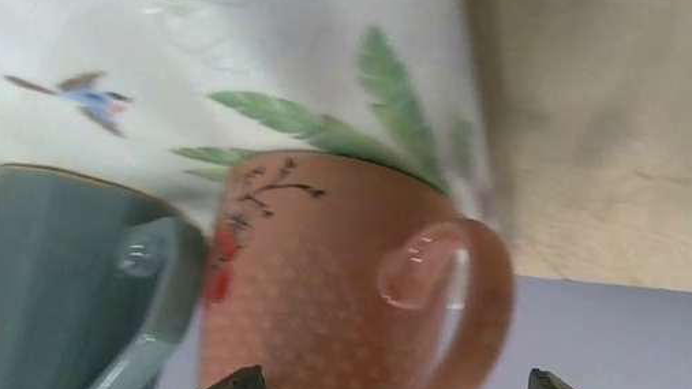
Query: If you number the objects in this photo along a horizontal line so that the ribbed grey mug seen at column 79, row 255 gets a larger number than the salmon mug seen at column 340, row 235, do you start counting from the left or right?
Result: Right.
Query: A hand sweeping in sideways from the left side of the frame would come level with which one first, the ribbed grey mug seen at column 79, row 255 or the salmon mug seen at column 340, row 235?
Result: The ribbed grey mug.
